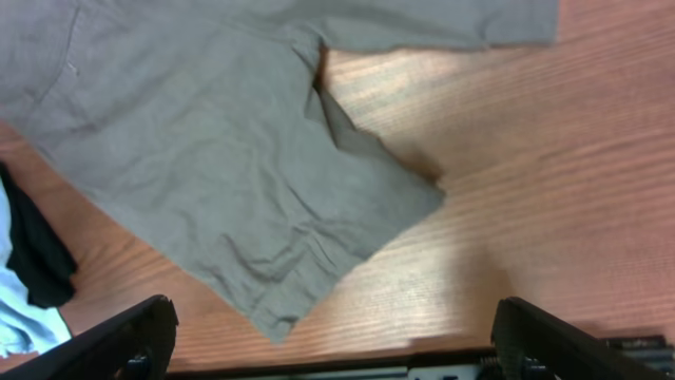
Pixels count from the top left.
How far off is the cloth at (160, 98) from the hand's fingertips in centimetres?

Distance is 37.0 centimetres.

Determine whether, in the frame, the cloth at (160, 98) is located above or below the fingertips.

In the frame, the cloth at (160, 98) is above the fingertips.

